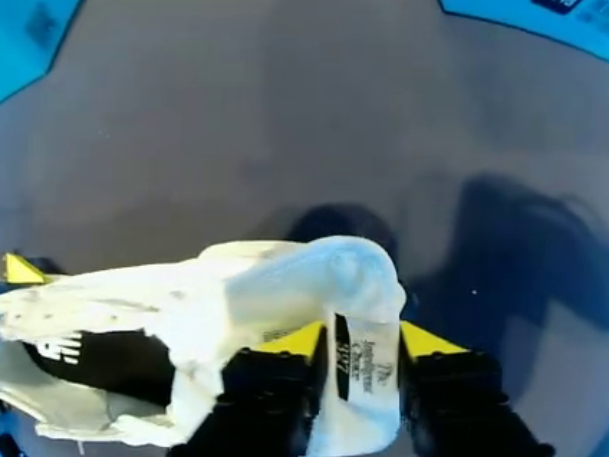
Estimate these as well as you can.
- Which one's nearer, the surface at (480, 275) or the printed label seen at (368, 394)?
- The printed label seen at (368, 394) is nearer.
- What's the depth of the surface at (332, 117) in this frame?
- The depth is 7.6 inches.
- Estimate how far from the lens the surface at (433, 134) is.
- Maybe 7.5 inches.
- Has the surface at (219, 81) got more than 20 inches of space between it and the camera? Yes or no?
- no
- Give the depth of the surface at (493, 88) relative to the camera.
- Close to 7.7 inches.
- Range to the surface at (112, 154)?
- About 7.5 inches.
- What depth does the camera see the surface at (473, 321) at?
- Depth: 7.0 inches.
